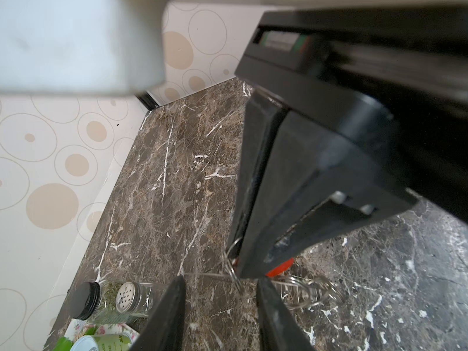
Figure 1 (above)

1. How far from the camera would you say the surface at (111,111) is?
About 60.5 centimetres from the camera.
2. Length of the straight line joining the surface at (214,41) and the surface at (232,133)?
Close to 28.1 centimetres.
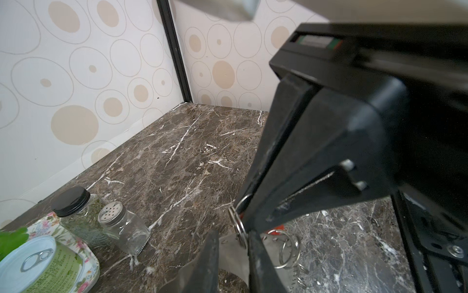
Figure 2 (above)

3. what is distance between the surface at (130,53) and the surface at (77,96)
Just about 20.9 centimetres.
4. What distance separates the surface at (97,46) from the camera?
47.1 centimetres from the camera.
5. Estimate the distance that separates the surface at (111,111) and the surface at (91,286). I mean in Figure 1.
About 52.3 centimetres, straight-line.
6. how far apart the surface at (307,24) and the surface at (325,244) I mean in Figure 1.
It comes to 25.0 centimetres.
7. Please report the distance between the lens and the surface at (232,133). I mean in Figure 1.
That's 43.2 centimetres.
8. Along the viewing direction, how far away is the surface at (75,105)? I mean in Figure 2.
Around 45.3 centimetres.
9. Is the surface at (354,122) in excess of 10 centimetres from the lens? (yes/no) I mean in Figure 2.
no
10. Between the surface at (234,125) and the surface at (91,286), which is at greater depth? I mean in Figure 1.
The surface at (234,125), by depth.
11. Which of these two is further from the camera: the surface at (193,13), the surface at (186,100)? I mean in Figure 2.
the surface at (186,100)
